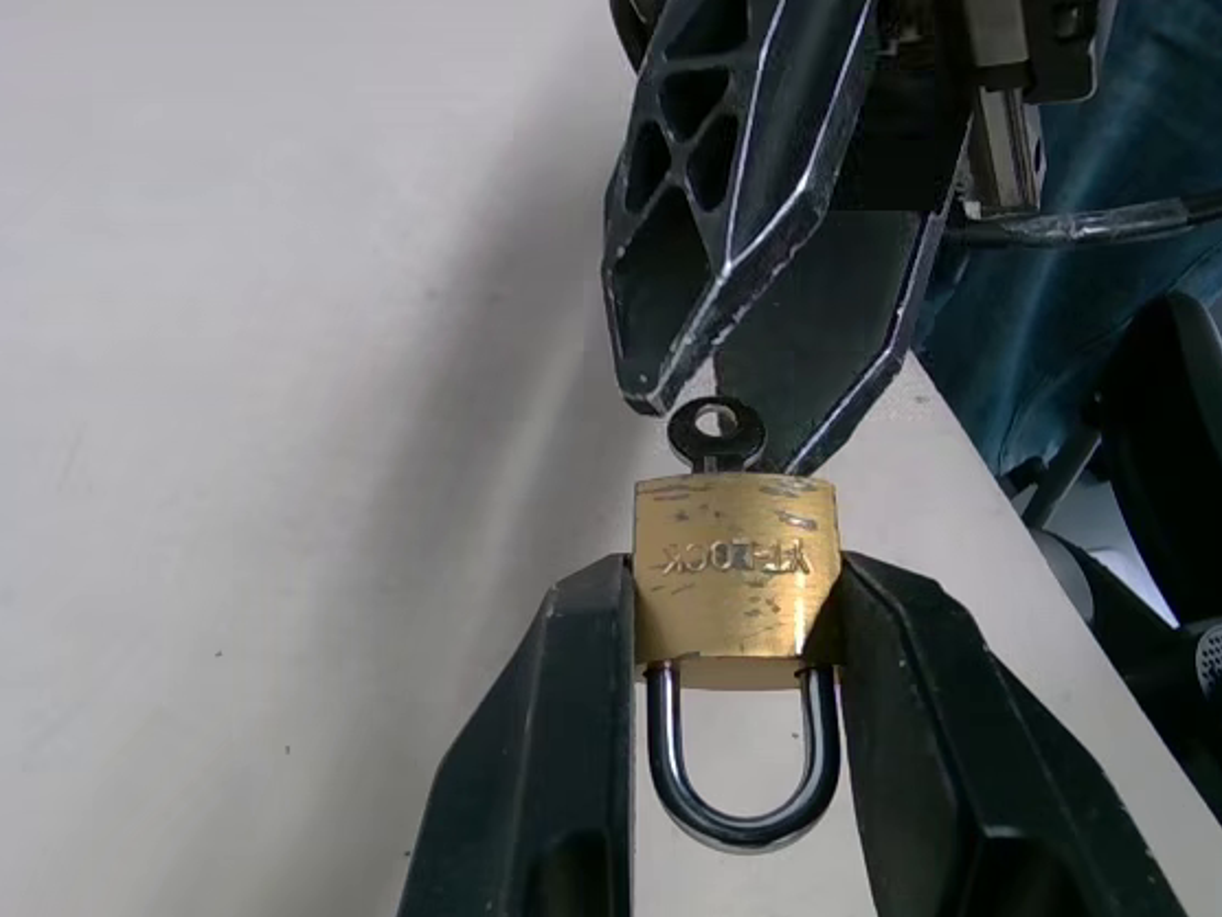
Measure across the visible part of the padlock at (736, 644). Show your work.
Real span: about 4.9 cm
Edges: (736, 402), (736, 850)
Span in the image = 850 - 402 = 448 px
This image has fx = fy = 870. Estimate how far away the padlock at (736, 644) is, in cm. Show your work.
Distance from the camera = focal length * real span / span in the image = 870 * 4.9 / 448 = 9.5 cm
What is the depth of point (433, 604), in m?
0.18
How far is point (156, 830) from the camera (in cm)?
14.0
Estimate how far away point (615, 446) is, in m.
0.22
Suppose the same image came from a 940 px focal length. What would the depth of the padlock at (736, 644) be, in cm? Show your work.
Distance from the camera = focal length * real span / span in the image = 940 * 4.9 / 448 = 10.3 cm
